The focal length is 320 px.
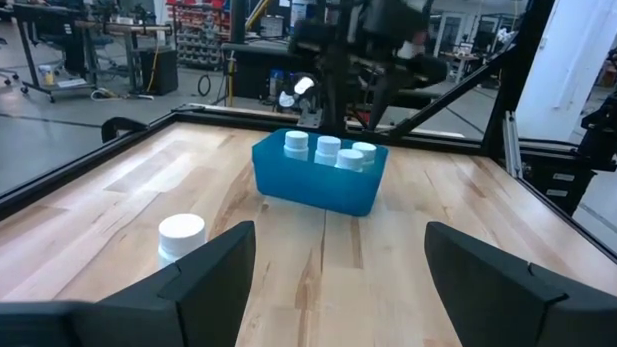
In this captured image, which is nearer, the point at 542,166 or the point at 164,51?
the point at 542,166

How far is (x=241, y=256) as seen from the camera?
0.290 feet

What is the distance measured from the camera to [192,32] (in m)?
3.831

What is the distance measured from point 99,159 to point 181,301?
58.3 cm

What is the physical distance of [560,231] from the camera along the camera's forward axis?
0.488m

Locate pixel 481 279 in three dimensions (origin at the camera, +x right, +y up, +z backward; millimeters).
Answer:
(41, -25, -76)

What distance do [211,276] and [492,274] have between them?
0.206ft

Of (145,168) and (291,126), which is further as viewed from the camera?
(291,126)

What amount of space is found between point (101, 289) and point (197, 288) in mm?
318

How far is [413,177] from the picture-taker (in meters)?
0.604

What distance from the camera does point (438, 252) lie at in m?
0.096

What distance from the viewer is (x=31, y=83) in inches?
130.54

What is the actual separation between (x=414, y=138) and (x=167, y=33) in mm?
3648

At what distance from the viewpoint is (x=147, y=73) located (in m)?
3.504

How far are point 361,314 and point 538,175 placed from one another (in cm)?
77.6

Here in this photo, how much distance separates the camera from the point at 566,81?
287.9 centimetres

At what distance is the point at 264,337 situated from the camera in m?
0.282

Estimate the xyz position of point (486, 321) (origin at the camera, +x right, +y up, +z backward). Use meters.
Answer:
(0.042, -0.035, -0.074)

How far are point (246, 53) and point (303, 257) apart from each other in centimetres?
88.0

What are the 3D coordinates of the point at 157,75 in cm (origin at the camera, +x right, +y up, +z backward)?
(-162.1, 105.1, -349.4)

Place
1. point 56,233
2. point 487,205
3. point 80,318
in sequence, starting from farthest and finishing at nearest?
point 487,205
point 56,233
point 80,318

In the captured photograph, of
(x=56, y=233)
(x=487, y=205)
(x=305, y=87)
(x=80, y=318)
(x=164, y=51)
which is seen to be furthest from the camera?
(x=164, y=51)

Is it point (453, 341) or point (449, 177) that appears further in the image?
point (449, 177)
